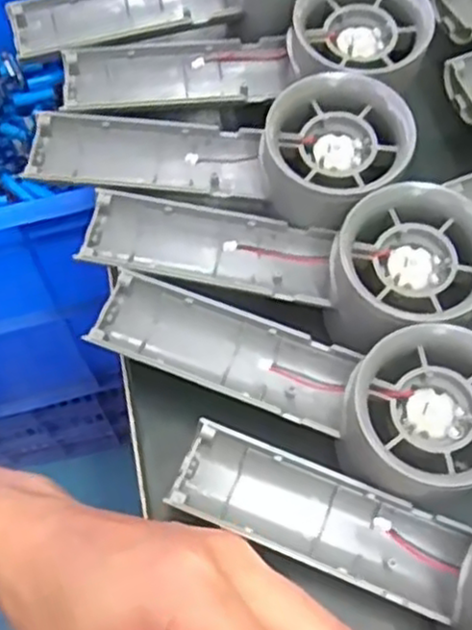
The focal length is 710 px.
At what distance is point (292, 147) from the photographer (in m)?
0.296

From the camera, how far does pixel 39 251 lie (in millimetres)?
517

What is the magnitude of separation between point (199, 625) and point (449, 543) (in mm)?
104

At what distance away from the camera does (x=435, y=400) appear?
254 millimetres

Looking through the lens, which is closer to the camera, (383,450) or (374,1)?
(383,450)

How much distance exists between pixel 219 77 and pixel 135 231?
0.294 ft

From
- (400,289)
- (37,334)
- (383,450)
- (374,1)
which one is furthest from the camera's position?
(37,334)

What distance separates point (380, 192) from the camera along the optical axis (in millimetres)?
278

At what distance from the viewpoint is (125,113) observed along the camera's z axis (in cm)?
32.8

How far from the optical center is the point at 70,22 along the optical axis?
35.9cm

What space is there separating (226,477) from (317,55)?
0.599 ft

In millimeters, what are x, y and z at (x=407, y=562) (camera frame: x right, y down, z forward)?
(62, 90, 254)

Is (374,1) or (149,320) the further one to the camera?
(374,1)

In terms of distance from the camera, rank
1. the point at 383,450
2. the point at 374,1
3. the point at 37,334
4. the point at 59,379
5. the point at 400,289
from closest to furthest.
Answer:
the point at 383,450 < the point at 400,289 < the point at 374,1 < the point at 37,334 < the point at 59,379

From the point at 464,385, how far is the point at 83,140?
0.194 metres

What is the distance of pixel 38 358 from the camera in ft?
2.164

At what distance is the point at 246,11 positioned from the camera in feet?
1.140

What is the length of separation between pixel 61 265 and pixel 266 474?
12.79 inches

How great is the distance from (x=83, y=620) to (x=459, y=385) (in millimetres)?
149

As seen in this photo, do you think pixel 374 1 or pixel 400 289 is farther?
pixel 374 1

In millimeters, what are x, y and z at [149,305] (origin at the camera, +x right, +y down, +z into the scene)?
(-35, -3, 291)

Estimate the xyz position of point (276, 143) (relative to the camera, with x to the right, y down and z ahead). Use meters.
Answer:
(0.016, -0.067, 0.293)

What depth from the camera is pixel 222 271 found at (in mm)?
302
